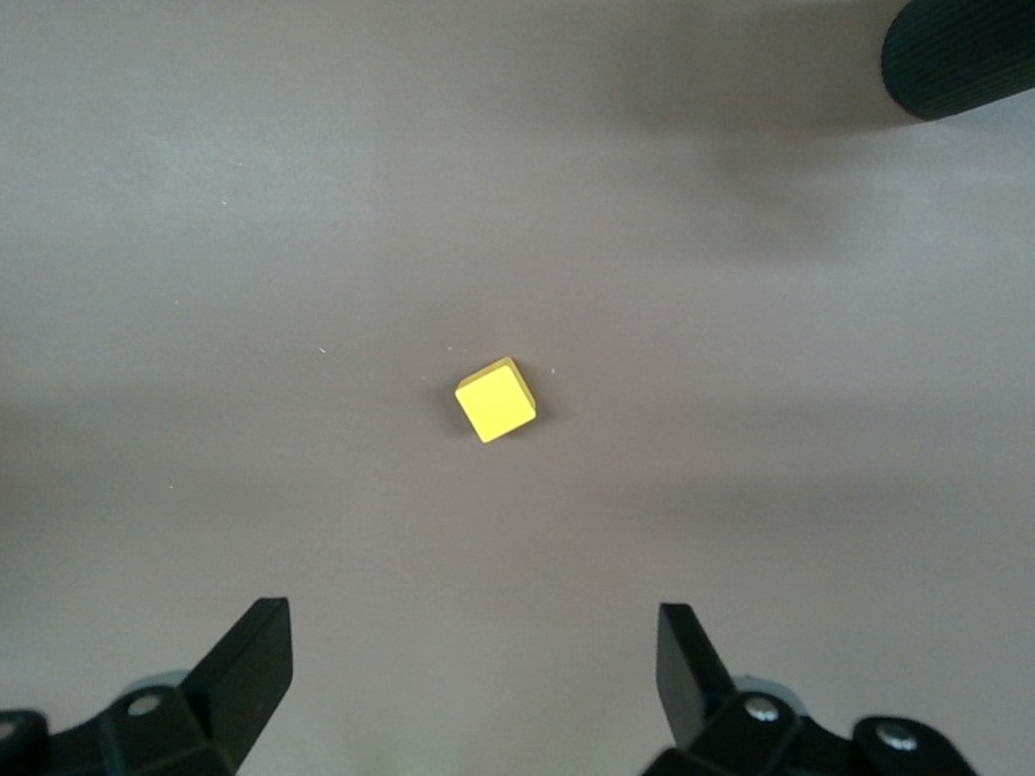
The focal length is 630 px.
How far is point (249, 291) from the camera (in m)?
0.534
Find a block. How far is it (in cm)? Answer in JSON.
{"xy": [494, 400], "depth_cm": 49.8}
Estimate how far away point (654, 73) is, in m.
0.493
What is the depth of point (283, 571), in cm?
58.8
